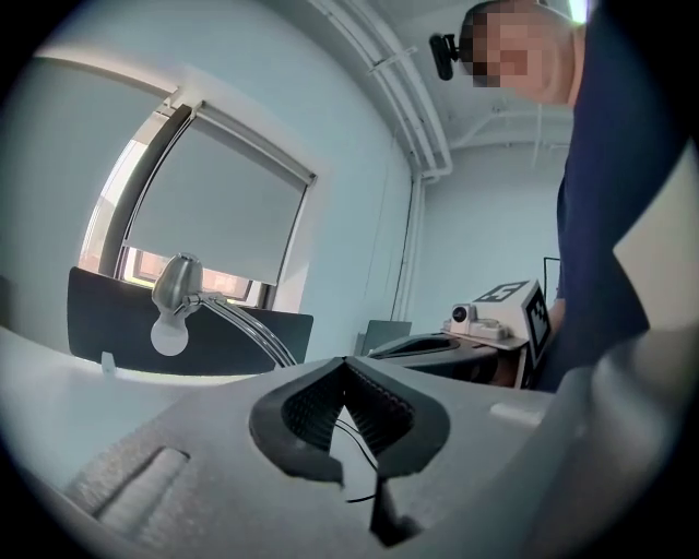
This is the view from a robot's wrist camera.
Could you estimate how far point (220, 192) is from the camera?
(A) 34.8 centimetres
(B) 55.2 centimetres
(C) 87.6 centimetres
B
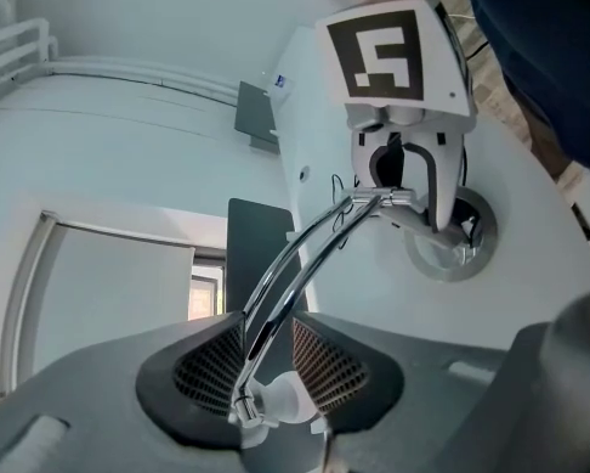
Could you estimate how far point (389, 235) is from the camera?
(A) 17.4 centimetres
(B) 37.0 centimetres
B
